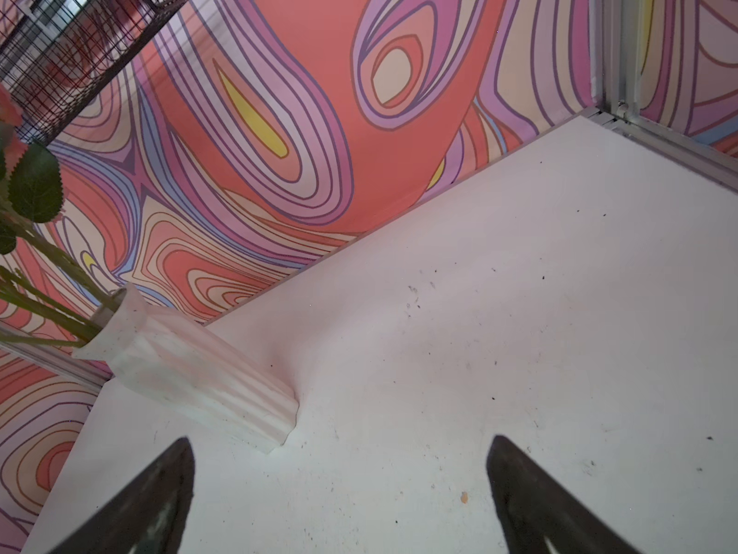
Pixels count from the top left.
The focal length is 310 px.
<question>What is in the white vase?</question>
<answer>flowers with green stems</answer>
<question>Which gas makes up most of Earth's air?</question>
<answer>nitrogen</answer>
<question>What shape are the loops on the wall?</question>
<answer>rounded, swirling teardrops</answer>
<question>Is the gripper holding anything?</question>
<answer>no</answer>
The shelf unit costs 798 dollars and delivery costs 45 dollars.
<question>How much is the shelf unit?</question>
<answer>798 dollars</answer>
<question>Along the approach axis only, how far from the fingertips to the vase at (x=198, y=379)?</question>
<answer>165 millimeters.</answer>
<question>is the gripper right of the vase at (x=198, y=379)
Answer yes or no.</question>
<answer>Yes.</answer>
